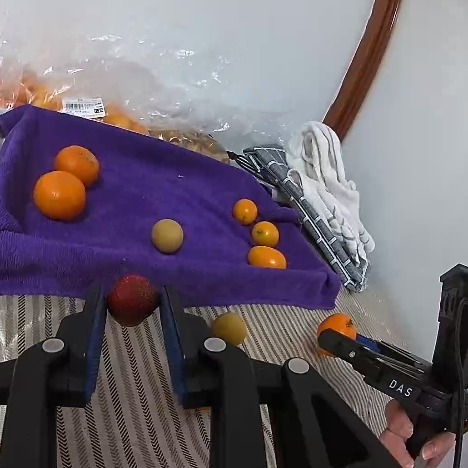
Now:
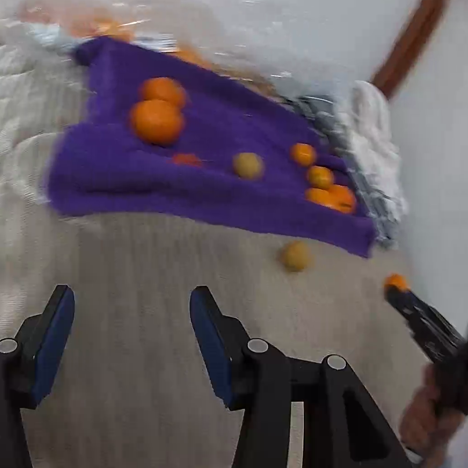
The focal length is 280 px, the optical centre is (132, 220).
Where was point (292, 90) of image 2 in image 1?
[239, 143]
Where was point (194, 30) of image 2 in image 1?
[126, 92]
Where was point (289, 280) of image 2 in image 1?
hidden
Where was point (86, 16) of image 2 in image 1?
[13, 84]
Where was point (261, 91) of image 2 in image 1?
[198, 149]
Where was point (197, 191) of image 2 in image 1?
[84, 271]
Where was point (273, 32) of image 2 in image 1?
[211, 85]
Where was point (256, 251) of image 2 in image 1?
hidden
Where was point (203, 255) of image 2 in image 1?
hidden
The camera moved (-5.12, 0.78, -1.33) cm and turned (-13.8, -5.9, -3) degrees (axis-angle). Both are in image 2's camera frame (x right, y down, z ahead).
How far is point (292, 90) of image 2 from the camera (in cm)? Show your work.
Same point in image 1: (239, 143)
Lens distortion: too large to triangulate
Depth by eye ≈ 42.1 cm
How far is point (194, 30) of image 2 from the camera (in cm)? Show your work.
Same point in image 1: (126, 92)
Lens distortion: too large to triangulate
Depth by eye ≈ 33.7 cm
